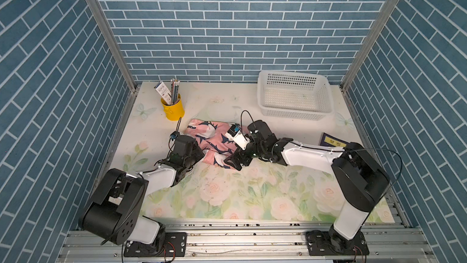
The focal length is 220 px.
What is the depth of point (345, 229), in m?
0.619
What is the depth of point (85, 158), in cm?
86.4
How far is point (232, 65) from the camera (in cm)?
116.2
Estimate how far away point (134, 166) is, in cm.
93.4
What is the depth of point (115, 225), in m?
0.426
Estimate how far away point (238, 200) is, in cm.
84.6
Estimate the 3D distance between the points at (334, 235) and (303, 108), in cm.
60.6
